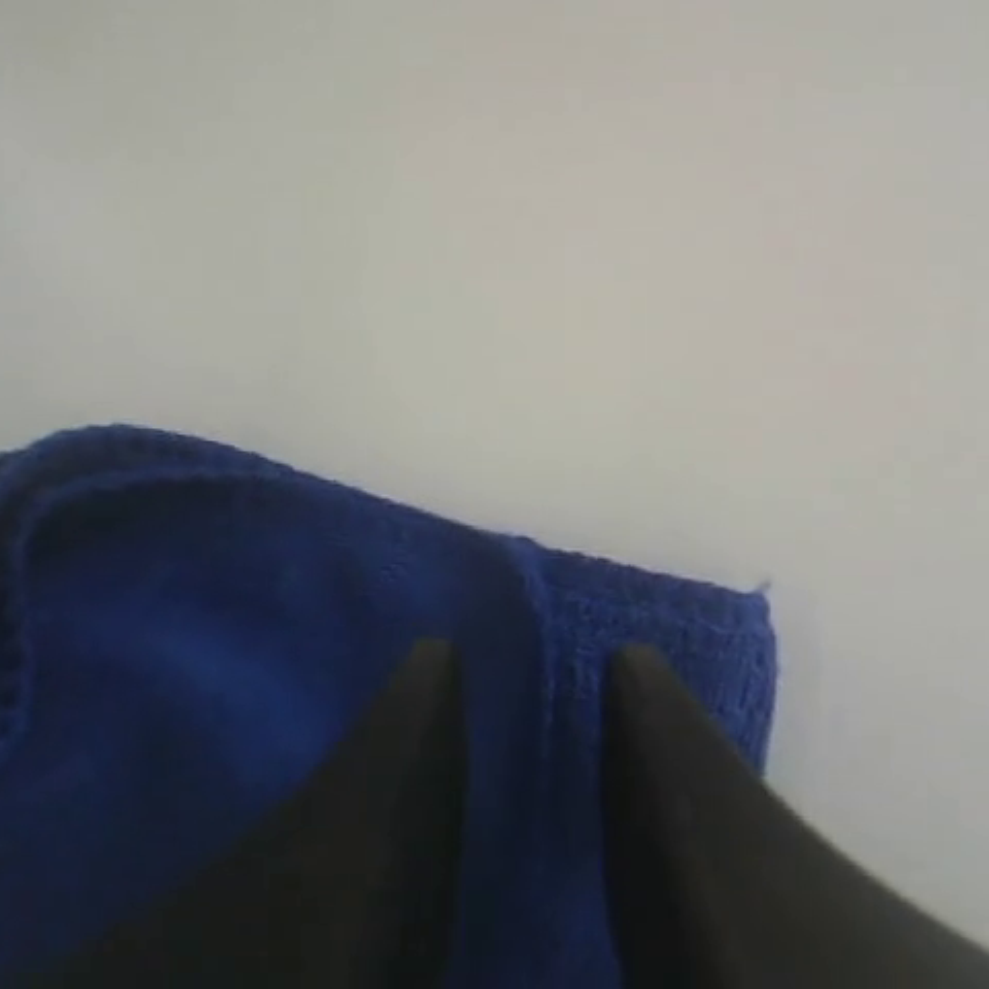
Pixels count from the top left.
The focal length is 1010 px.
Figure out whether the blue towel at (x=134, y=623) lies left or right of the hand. left
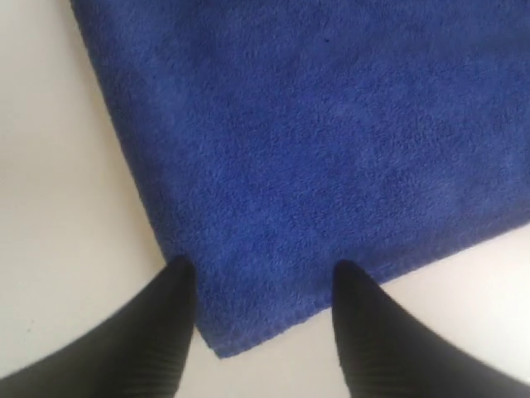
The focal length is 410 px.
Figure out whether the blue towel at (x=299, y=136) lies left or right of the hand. right
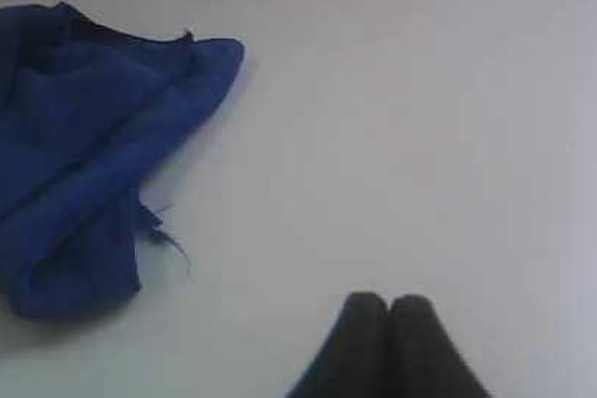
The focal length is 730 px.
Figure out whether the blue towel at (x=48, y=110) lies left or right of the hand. left
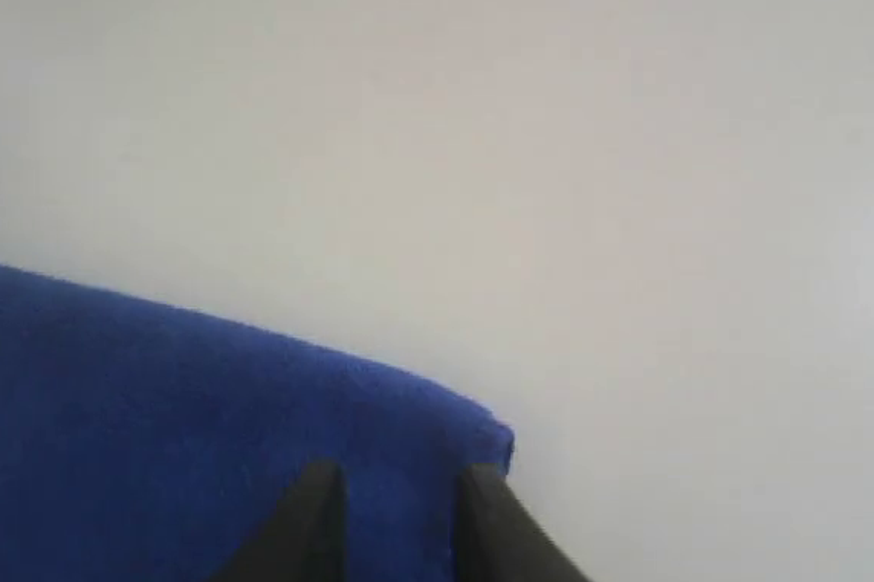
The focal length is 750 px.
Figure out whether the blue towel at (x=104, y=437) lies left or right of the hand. left
